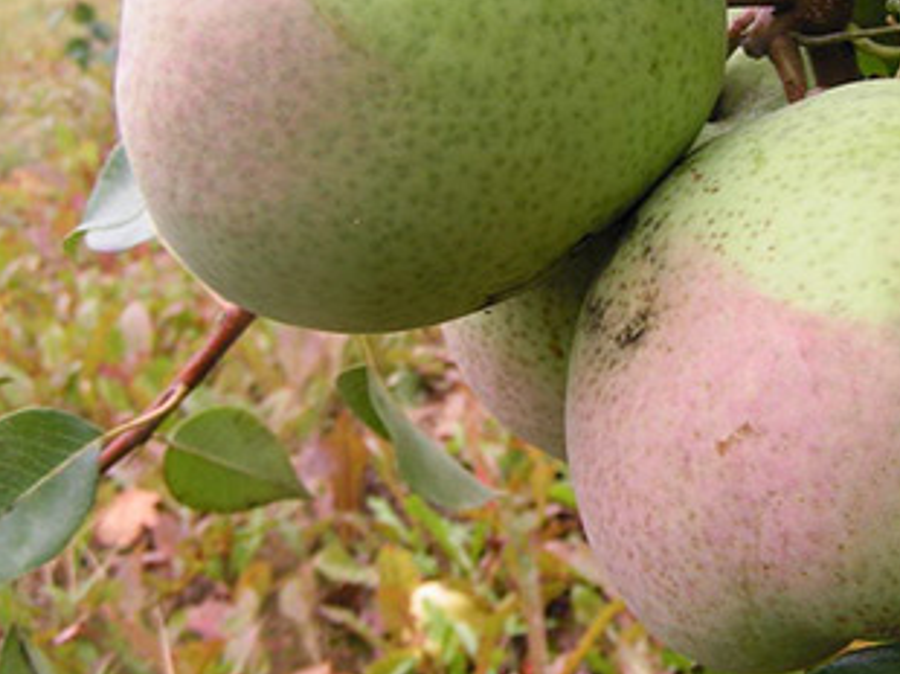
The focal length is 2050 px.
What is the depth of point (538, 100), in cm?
26.3
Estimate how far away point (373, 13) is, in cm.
25.2
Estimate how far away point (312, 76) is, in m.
0.253
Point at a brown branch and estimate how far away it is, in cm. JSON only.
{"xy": [178, 384], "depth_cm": 32.0}
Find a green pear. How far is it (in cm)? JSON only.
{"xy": [875, 384], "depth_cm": 24.6}
